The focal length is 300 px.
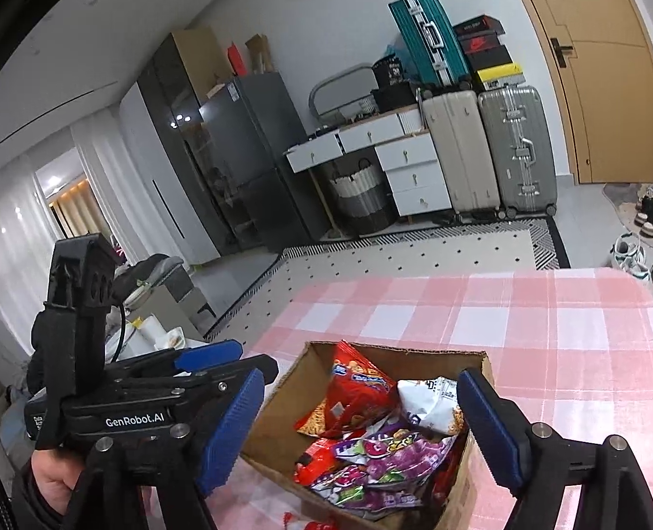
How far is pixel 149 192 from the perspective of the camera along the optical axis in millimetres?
3196

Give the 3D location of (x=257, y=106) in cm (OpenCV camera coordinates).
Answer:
(-57.1, -125.4, 205.0)

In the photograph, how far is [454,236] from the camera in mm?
1725

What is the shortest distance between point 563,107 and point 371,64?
142.7 cm

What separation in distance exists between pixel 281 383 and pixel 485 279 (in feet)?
1.265

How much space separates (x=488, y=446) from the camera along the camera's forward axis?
76 mm

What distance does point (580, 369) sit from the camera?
24.0cm

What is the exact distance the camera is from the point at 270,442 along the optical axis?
275 millimetres

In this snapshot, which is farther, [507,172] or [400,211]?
[400,211]

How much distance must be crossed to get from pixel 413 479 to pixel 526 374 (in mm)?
204

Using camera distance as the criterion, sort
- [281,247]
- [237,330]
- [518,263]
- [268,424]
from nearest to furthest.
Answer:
[268,424] → [518,263] → [237,330] → [281,247]

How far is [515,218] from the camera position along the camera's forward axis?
62.50 inches

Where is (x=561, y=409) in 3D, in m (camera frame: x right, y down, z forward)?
(0.255, 0.154, 0.216)

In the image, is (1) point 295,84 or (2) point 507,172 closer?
(2) point 507,172

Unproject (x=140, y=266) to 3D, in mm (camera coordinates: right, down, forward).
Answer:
(-1391, -25, 1881)

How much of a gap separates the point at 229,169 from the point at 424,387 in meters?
2.647

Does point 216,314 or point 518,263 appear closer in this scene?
point 518,263

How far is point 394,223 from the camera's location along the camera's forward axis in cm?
221.7

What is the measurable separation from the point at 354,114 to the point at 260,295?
5.086 feet

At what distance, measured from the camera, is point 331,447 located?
0.249 metres

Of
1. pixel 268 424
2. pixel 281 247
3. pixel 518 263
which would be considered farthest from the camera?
pixel 281 247

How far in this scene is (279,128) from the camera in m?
2.209

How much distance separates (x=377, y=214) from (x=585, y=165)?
1.718 m
